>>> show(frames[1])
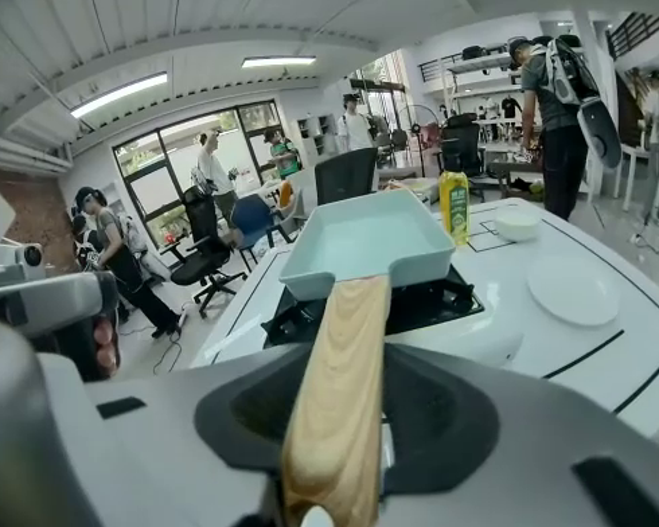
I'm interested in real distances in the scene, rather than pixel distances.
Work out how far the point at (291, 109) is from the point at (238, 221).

about 3.29 m

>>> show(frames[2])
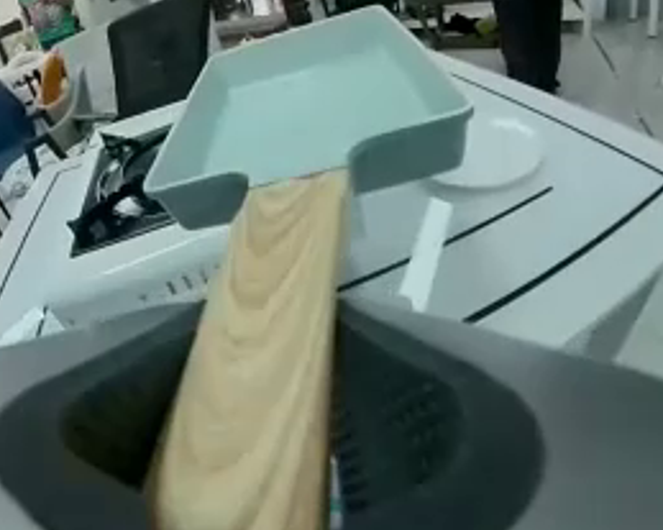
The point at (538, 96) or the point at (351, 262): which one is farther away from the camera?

the point at (538, 96)

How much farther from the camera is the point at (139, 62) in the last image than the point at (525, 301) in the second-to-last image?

0.79 m

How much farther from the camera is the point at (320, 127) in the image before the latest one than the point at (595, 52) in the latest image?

1.63 m

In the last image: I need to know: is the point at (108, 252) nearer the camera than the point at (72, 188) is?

yes

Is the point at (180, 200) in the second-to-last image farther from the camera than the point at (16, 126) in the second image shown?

yes

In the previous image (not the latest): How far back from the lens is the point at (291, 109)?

about 3.71 m

